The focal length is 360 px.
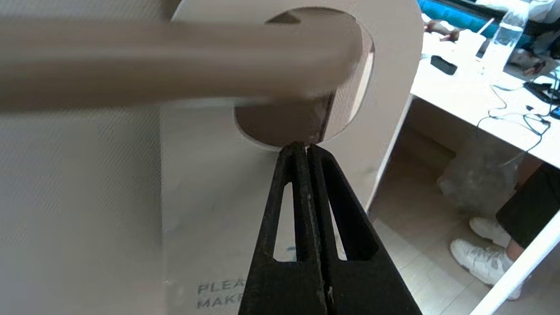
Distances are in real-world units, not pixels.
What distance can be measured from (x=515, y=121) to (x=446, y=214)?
0.965 meters

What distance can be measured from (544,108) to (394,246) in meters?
0.772

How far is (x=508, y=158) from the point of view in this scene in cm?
149.2

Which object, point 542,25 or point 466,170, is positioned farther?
point 466,170

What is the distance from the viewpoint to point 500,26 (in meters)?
0.923

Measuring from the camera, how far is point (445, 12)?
1163 millimetres

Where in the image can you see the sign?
[394, 37]

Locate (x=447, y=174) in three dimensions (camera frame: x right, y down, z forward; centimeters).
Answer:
(77.5, 8.1, 168.3)

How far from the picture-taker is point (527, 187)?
3.862 ft

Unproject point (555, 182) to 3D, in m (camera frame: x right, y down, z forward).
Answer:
(0.824, 0.075, 1.087)

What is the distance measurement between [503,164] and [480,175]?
4.02 inches

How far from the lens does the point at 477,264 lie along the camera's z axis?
54.53 inches

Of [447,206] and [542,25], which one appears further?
[447,206]

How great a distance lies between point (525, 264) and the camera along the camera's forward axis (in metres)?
0.875

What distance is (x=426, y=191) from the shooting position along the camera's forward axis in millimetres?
1791

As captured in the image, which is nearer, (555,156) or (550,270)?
(555,156)

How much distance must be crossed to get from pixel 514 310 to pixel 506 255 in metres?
0.200

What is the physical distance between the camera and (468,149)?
1563 mm
